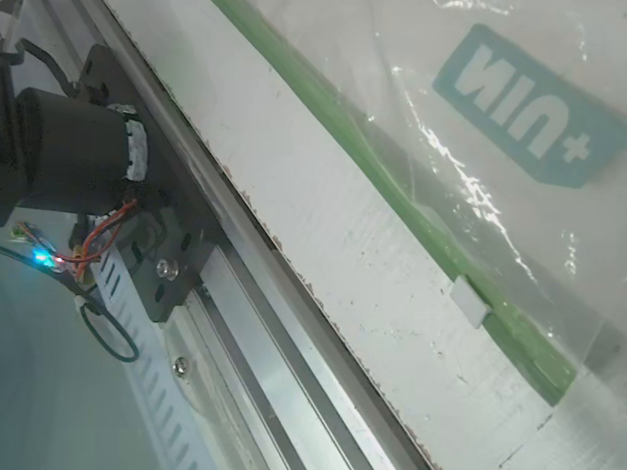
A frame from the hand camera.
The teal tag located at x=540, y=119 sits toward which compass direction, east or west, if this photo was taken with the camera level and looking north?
east

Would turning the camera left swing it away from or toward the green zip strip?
away from

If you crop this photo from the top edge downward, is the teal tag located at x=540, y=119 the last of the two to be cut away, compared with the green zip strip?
no

